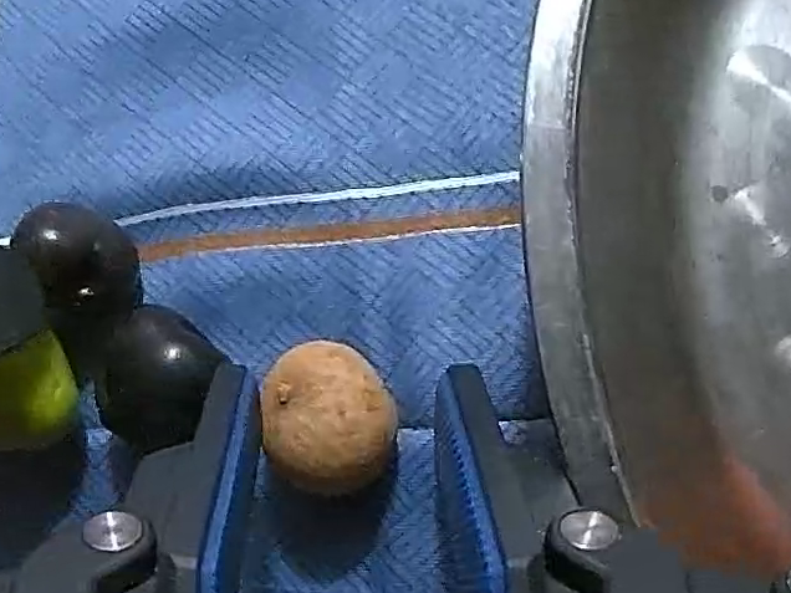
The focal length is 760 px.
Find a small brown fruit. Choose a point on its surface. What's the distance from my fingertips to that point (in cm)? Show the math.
Where the fingertips would meet: at (345, 403), depth ≈ 12.9 cm
Small brown fruit: at (325, 402), depth ≈ 12.2 cm
Forward = object depth - fingertip depth = 12.2 - 12.9 = -0.7 cm
Right of the fingertips ≈ -0.3 cm
Down from the fingertips ≈ -0.2 cm
Straight-line distance = sqrt(forward^2 + right^2 + down^2) = sqrt((-0.7)^2 + (-0.3)^2 + (-0.2)^2) = 0.8 cm
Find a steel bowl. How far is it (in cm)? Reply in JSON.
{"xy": [753, 110], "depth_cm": 13.2}
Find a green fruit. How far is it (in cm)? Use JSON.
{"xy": [20, 402], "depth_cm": 13.4}
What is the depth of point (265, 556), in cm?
13.5
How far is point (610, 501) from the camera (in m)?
0.094
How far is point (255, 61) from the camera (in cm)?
16.3
